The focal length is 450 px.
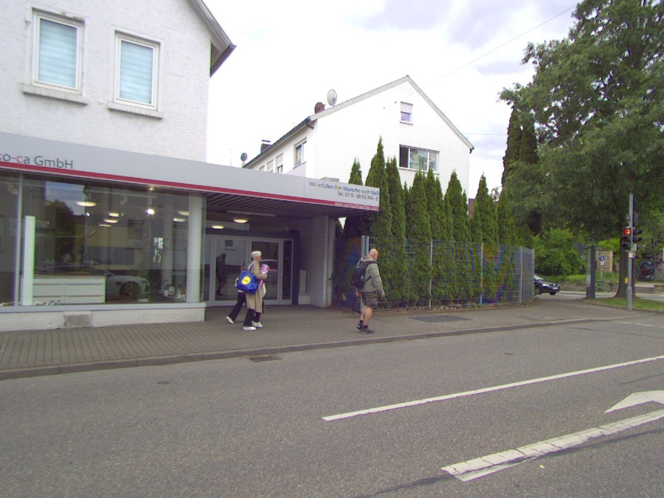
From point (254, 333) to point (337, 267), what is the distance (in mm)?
5768

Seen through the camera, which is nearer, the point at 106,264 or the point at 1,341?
the point at 1,341

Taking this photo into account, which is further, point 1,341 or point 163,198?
point 163,198

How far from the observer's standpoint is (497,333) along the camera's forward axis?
33.2ft

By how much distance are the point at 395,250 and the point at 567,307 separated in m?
6.90

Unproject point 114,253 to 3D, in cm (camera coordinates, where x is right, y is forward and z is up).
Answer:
(-825, 1741, -16)

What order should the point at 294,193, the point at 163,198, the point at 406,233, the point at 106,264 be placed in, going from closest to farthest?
the point at 294,193 → the point at 163,198 → the point at 406,233 → the point at 106,264

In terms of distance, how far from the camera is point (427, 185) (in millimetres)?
14518

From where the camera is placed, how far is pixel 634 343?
342 inches

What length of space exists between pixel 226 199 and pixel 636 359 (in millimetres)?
9578

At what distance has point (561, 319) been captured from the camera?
498 inches

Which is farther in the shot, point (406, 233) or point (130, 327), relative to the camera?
point (406, 233)

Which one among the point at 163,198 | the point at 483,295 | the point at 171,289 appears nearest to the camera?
the point at 171,289

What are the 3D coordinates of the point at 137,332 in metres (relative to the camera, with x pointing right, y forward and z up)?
(-3.66, 8.59, -1.52)

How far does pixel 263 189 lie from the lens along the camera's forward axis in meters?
10.7

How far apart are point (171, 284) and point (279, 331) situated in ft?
14.7

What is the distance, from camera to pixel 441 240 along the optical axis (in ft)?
47.4

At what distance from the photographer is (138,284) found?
38.9ft

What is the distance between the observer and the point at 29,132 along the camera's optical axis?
349 inches

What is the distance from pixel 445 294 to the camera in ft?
47.7

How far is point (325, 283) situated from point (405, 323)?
4.21 metres

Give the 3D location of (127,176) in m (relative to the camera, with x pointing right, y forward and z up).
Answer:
(-4.09, 9.25, 1.41)

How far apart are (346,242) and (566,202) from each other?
11.1 metres
